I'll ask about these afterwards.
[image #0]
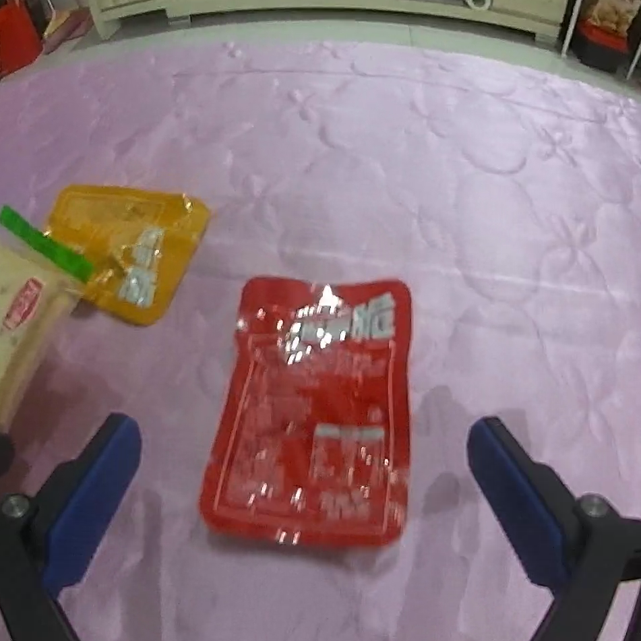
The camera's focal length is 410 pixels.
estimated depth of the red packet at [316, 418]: 0.129 m
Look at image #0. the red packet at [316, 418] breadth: 0.062 m
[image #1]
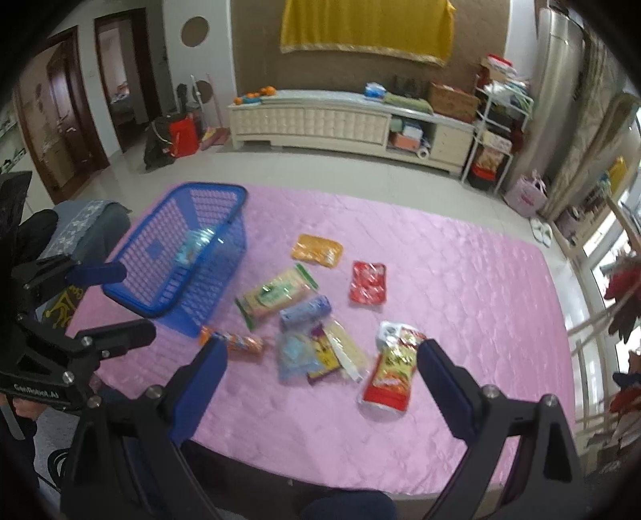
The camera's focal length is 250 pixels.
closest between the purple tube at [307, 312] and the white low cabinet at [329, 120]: the purple tube
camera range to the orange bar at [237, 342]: 0.323 m
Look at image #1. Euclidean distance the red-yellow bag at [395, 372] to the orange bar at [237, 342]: 0.225 m
